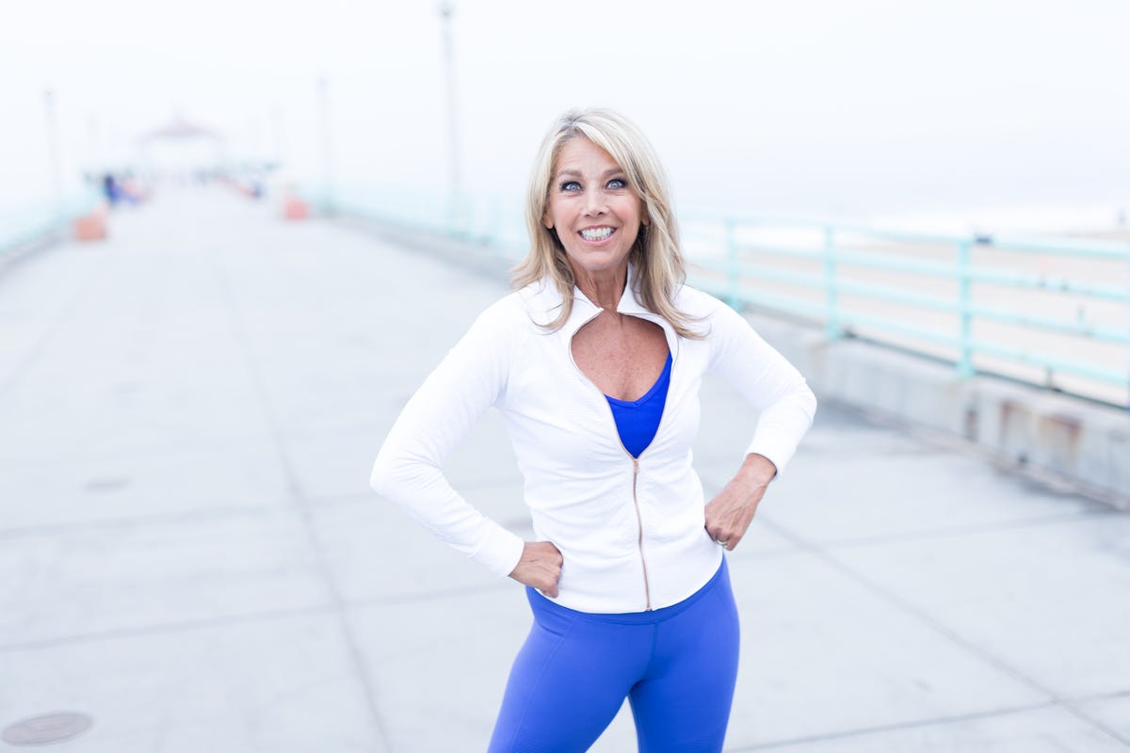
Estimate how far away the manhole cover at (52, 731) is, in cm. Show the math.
Opposite edges: (0, 737), (93, 721)
Actual size ~ 30.5 cm
Size in the image = sqrt((93 - 0)**2 + (737 - 721)**2) = 94 px
Focal length ~ 1270 px
Distance = focal length * actual size / size in the image = 1270 * 30.5 / 94 = 412.1 cm
